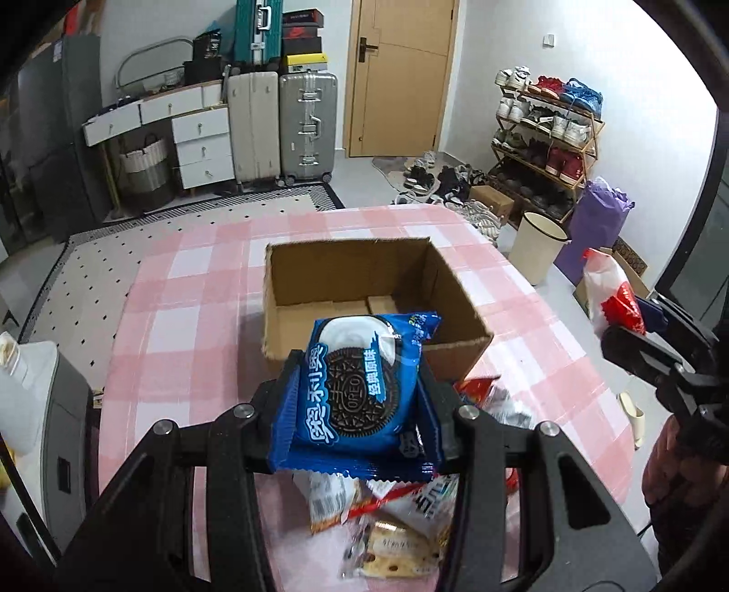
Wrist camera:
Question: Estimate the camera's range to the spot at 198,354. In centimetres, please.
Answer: 35.9 centimetres

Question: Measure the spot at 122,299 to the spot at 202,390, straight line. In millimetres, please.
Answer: 1442 millimetres

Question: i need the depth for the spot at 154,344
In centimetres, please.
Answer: 35.5 centimetres

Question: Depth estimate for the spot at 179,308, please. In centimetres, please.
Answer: 41.7 centimetres

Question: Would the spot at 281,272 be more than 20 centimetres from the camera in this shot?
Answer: Yes

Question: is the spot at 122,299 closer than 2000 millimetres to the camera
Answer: Yes

